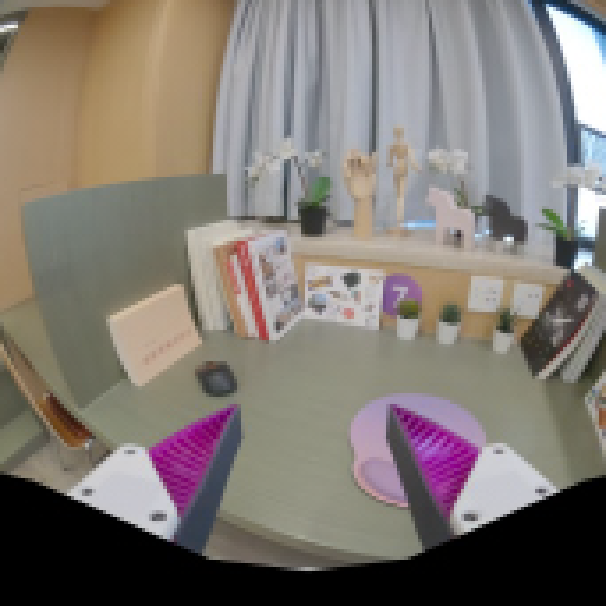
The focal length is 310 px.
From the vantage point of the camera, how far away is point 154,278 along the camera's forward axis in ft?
2.097

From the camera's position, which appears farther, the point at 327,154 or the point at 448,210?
the point at 327,154

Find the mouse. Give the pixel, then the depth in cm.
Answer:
(221,377), 55.8 cm

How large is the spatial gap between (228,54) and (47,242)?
1.089 meters

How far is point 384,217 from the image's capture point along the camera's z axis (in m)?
1.039

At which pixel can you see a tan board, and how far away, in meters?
(154, 334), 0.615 meters

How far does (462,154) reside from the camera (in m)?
0.721

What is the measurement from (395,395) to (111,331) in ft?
1.863

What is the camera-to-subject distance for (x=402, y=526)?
0.975 feet

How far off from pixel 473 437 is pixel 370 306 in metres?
0.443

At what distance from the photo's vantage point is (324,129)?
3.560ft

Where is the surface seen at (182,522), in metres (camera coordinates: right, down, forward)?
(-0.034, 0.062, 0.065)

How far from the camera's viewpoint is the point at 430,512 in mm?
75

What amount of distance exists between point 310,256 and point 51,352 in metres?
0.668

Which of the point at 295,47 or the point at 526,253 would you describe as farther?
the point at 295,47

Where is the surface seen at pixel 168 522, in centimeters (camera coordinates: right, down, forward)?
(-3.7, 6.1, 6.2)

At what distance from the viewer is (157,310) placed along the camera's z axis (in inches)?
24.80

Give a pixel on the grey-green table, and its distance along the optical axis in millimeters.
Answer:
(303,427), 484 millimeters

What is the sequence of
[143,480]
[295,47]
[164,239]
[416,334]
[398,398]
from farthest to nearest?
[295,47], [416,334], [164,239], [398,398], [143,480]

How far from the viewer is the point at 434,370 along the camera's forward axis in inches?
24.05

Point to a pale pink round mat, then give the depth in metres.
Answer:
[377, 451], 0.419 metres
